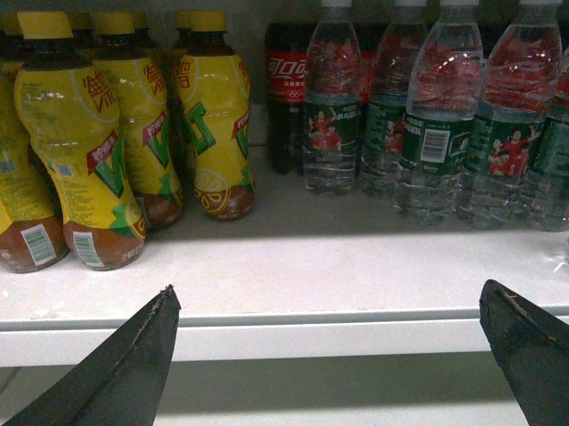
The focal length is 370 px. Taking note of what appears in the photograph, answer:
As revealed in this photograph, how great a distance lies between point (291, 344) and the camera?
28.5cm

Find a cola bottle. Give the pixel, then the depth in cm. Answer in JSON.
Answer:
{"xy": [286, 86], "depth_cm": 45.4}

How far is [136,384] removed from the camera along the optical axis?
7.7cm

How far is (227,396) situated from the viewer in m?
0.491

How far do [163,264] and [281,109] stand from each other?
244mm

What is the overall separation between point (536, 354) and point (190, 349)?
253 millimetres

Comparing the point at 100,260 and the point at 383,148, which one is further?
the point at 383,148

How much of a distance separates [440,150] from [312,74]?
0.158 m

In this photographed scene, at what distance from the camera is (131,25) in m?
0.322

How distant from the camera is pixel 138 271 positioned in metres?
0.337

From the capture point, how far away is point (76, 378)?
0.226 ft

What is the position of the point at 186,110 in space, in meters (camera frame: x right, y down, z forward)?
(-0.090, -0.095, 0.349)

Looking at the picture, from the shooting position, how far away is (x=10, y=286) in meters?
0.319

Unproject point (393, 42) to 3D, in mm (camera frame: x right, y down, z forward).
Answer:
(112, -176, 380)

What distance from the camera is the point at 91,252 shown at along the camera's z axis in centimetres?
31.6

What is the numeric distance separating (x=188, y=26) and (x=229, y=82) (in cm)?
6.6

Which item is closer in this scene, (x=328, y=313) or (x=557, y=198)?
(x=328, y=313)

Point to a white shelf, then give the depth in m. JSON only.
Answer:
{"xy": [295, 269], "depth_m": 0.338}

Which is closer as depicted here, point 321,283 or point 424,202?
point 321,283
